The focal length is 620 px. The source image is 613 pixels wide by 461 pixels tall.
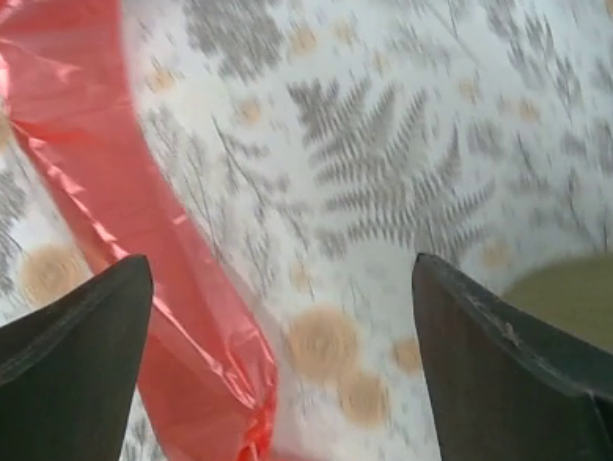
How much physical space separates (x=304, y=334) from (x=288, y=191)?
8.9cm

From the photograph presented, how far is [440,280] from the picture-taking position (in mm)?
132

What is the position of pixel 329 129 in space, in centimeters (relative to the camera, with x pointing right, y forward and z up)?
(1.4, 39.5, 6.5)

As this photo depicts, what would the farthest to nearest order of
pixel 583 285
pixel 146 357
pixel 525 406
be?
pixel 146 357, pixel 583 285, pixel 525 406

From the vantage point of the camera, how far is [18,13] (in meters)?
0.352

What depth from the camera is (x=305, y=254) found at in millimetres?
390

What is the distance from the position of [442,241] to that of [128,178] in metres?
0.202

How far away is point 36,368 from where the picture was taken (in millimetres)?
85

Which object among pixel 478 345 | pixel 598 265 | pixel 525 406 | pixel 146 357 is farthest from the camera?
pixel 146 357

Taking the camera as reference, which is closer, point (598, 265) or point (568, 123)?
point (598, 265)

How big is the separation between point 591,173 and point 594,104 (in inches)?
1.80

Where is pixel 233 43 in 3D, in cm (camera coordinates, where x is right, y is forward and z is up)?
(-4.8, 39.7, 12.3)

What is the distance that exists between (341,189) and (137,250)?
133 mm

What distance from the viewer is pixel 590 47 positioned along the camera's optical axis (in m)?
0.403

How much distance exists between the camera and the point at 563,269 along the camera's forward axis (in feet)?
1.163

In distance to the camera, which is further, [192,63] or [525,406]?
[192,63]

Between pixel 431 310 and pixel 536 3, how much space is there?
0.336 m

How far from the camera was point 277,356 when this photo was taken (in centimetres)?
38.6

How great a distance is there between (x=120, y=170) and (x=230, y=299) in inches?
4.21

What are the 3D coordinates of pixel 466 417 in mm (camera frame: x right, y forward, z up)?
(28, 114, -33)

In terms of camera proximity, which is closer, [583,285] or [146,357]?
[583,285]

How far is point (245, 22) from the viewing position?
0.398 meters

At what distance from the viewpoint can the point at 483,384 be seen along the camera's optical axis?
0.104m
